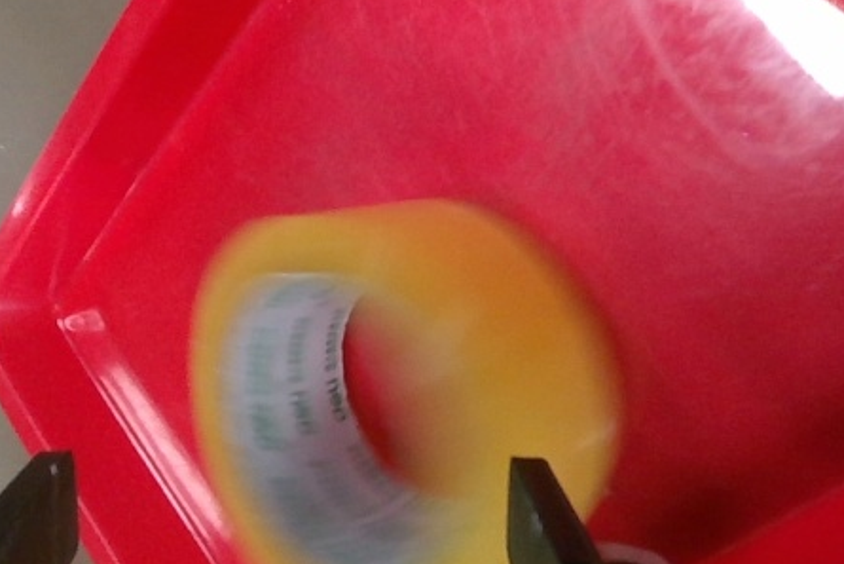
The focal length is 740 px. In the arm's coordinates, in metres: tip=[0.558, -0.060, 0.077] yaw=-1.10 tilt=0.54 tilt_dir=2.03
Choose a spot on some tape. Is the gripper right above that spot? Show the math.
Tape: pixel (370, 517)
Going straight down, the gripper lands at: (427, 378)
Gap right in the image ≈ -0.006 m
Gap up in the image ≈ -0.033 m
Image right, in the arm's axes = (cos(yaw), sin(yaw)) = (cos(-1.10), sin(-1.10)) = (0.454, -0.891)
Image up, in the arm's axes = (-sin(yaw), cos(yaw)) = (0.891, 0.454)
Move = gap right × image right + gap up × image up = -0.006 × (0.454, -0.891) + (-0.033) × (0.891, 0.454) = (-0.032, -0.010) m
Goal = tip + move = (0.558, -0.060) + (-0.032, -0.010) = (0.526, -0.070) m
Length of the move = √((-0.032)² + (-0.010)²) = 0.034 m
Lined up (within 0.02 m)? 0.034 ≥ 0.02, so no
